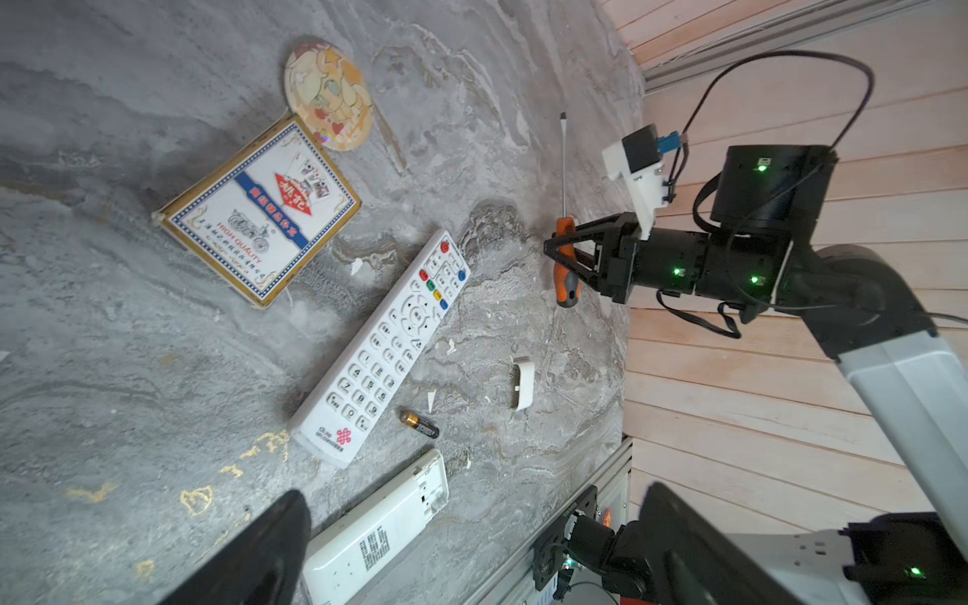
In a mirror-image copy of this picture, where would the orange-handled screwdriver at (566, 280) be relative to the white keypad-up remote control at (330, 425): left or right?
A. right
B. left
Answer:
B.
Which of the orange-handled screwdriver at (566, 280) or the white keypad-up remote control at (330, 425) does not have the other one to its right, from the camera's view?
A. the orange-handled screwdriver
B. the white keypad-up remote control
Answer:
A.
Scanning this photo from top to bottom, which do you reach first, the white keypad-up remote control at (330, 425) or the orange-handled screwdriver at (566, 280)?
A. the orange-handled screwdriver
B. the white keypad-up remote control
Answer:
A.
